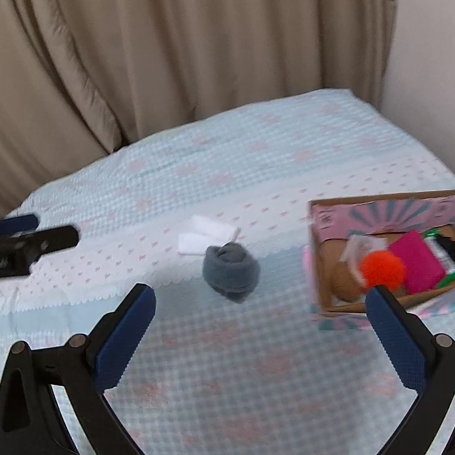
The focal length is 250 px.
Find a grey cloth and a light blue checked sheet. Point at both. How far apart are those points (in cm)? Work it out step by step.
Grey cloth: at (230, 270), depth: about 34.8 cm
Light blue checked sheet: at (223, 381), depth: about 29.2 cm
Offset in the image plane: about 15.6 cm
Depth offset = 34.8 - 29.2 = 5.6 cm
Straight-line distance = sqrt(offset in the image plane^2 + depth offset^2) = sqrt(15.6^2 + 5.6^2) = 16.6 cm
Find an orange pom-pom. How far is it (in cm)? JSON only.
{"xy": [385, 268], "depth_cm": 31.2}
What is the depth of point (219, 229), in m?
0.459
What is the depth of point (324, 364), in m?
0.288
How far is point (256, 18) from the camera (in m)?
0.594
